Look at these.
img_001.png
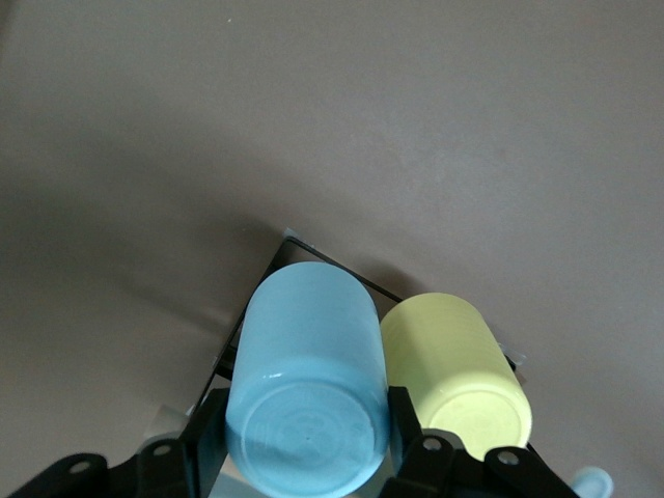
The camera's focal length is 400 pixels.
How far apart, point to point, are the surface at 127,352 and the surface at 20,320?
Somewhere around 3.5in.
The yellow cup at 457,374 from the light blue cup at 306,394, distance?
~3.7in
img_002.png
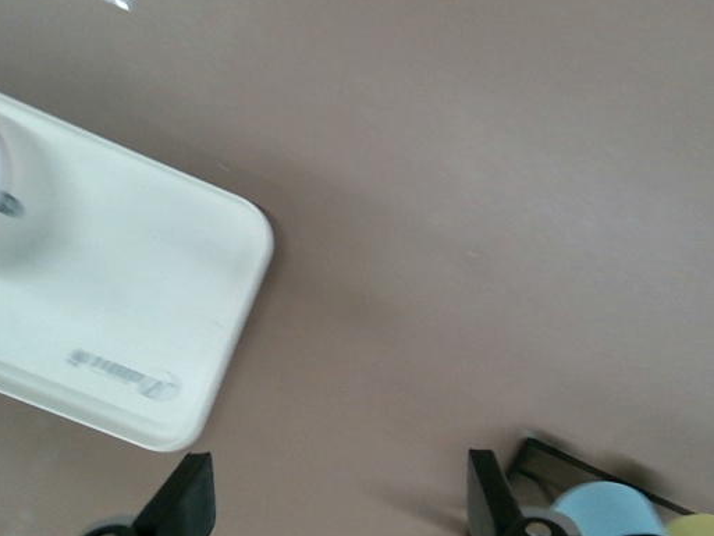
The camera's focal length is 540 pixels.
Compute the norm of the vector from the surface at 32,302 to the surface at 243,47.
Roughly 10.1in in a straight line.
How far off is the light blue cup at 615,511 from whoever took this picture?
The camera is 13.9in from the light blue cup at 615,511.
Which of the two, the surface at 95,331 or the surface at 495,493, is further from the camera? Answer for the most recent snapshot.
The surface at 95,331 is further away.
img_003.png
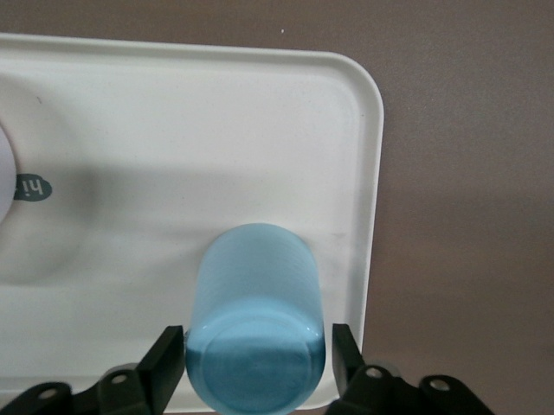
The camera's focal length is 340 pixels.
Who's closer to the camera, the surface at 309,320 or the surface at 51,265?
That's the surface at 309,320.
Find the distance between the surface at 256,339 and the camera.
Roughly 4.9in.
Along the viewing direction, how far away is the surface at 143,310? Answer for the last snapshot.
Roughly 8.1in from the viewpoint.
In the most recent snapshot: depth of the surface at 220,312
Approximately 4.9in.
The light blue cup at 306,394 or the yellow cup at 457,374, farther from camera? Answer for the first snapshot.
It's the yellow cup.
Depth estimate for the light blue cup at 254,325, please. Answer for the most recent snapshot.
I'd say 4.9in.
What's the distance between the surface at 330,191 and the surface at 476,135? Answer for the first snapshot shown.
Straight line: 4.8in.
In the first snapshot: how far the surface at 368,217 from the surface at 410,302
Close to 3.6in.
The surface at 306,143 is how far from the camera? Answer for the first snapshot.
It's about 12.1in away.
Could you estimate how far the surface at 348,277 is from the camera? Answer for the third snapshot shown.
I'd estimate 8.2in.
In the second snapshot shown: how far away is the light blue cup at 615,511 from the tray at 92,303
Close to 16.1in.
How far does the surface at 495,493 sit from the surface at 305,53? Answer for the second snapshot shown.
About 13.6in apart.
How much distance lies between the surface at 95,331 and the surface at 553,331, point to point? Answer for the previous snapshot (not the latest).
Estimated: 14.3in.
